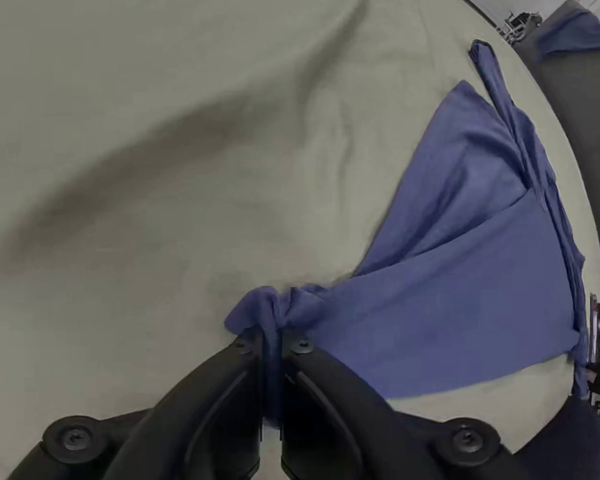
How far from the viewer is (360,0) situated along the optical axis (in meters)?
0.239

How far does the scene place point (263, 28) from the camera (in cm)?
15.6

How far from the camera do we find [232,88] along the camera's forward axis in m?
0.134

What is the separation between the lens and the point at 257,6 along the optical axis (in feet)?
0.535

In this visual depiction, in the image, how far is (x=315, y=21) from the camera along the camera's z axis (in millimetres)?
184

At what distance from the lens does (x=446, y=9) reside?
16.88 inches

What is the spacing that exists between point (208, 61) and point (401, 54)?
0.681ft

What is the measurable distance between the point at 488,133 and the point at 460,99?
0.161ft

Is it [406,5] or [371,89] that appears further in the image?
[406,5]

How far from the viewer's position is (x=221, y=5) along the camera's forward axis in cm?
14.9

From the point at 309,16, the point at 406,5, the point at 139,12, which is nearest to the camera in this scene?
the point at 139,12

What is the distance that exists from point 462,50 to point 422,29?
11.9 cm

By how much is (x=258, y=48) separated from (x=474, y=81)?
1.123 feet

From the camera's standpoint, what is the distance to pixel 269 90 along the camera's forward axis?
0.144 meters

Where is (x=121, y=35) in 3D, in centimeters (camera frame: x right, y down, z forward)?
(-11.2, -13.0, 11.3)

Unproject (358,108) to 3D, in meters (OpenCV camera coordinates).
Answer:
(0.045, -0.095, 0.182)

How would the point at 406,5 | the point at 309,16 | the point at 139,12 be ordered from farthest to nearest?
the point at 406,5, the point at 309,16, the point at 139,12

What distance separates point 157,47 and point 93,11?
0.255ft

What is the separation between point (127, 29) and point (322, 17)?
0.168 meters

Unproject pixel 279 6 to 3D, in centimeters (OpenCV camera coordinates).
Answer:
(-1.1, -19.8, 17.3)

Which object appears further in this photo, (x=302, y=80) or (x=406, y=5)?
(x=406, y=5)

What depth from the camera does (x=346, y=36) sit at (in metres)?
0.194
